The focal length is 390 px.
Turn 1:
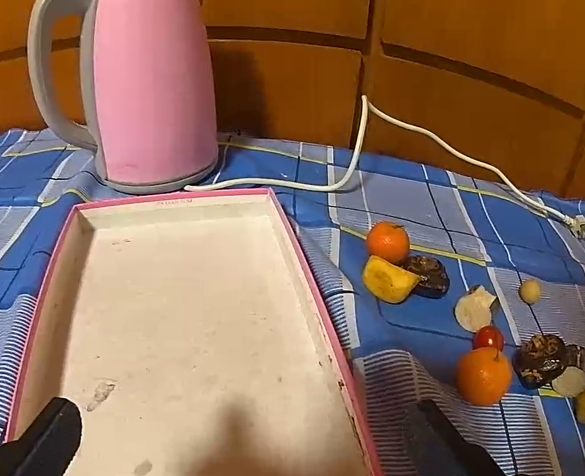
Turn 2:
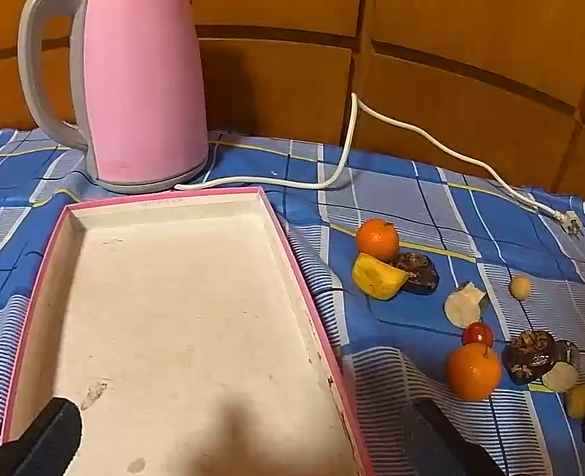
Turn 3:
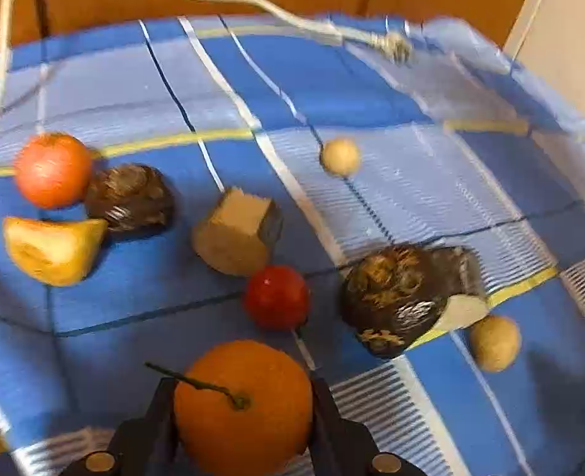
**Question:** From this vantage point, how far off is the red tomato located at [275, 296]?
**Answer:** around 14.5 cm

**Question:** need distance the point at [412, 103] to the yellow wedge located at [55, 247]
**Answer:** around 30.9 cm

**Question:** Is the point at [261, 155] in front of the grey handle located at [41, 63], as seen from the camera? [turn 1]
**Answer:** nope

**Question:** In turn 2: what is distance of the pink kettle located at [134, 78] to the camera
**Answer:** around 32.5 cm

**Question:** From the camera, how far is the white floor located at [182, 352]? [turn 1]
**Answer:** around 23.3 cm

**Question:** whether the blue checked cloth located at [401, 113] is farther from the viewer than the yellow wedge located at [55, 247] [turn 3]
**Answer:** yep

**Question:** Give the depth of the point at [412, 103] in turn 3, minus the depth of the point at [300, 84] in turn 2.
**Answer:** -19.1 cm

